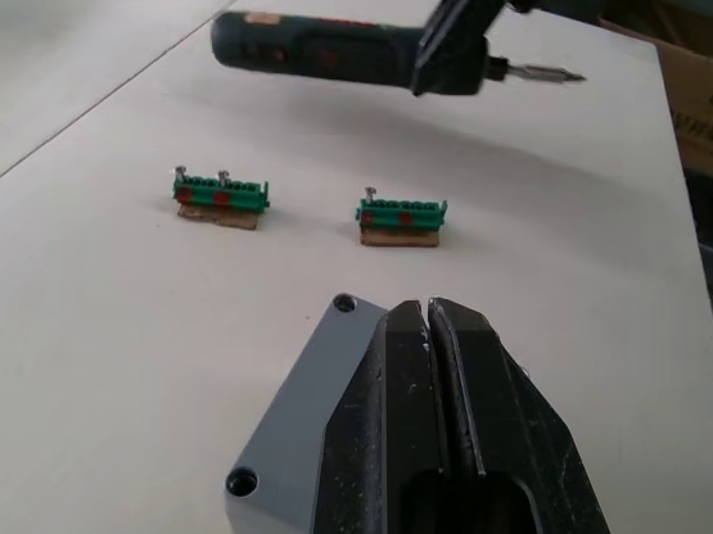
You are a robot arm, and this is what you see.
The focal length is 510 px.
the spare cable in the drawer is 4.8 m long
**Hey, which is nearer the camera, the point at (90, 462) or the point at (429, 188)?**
point at (90, 462)

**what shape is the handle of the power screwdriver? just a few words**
long rounded cylinder

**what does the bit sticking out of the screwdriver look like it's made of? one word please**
metal

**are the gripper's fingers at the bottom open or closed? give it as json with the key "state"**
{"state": "closed"}

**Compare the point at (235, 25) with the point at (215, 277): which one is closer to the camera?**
point at (215, 277)

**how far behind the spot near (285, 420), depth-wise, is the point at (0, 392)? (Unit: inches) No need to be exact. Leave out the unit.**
2

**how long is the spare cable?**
the spare cable is 4.8 m long.

